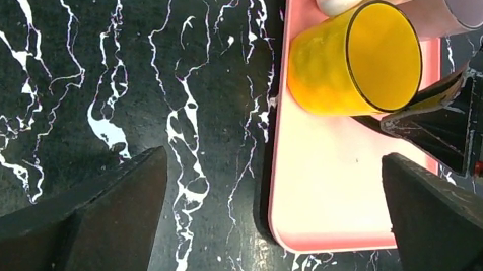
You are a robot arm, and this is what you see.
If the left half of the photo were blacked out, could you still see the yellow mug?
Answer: yes
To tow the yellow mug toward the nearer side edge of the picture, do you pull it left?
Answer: no
